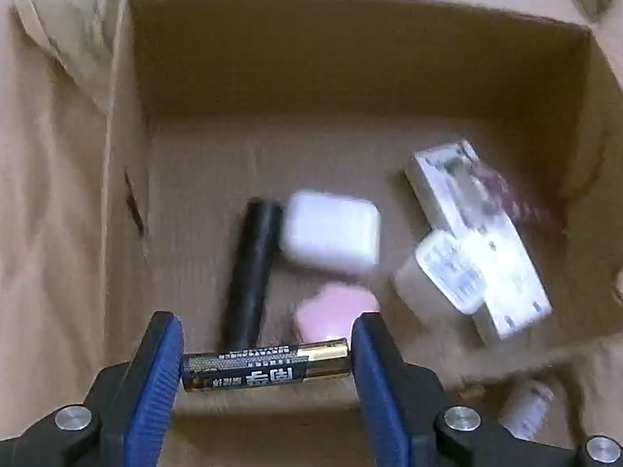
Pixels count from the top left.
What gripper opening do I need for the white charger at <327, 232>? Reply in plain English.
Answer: Best guess: 5.4 cm.
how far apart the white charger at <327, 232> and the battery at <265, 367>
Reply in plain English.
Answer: It's about 15.2 cm.
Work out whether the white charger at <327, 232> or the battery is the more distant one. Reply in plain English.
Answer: The white charger, it's more distant.
